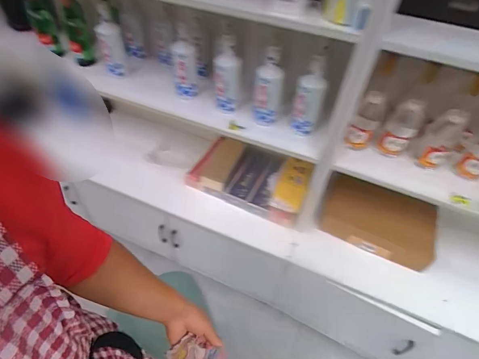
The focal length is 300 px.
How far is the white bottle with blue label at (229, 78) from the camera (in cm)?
94.7
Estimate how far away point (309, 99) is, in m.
0.829
